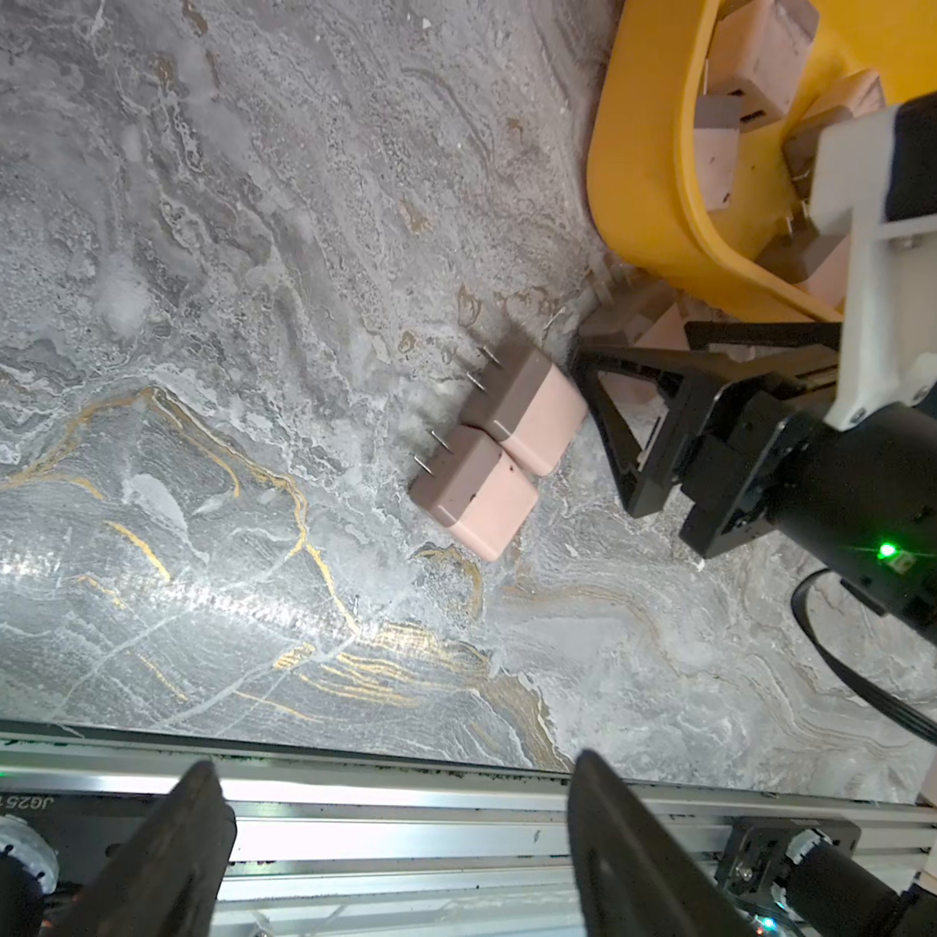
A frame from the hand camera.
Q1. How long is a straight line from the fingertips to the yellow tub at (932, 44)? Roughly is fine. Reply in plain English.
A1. The fingertips are 41 cm from the yellow tub.

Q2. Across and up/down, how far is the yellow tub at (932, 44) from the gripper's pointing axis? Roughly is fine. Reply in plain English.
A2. Move the gripper 27 cm right and 15 cm up.

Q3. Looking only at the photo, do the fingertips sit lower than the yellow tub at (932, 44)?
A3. Yes.

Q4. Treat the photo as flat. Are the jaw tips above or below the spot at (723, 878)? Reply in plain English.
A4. The jaw tips appear above the spot at (723, 878) in the photo.

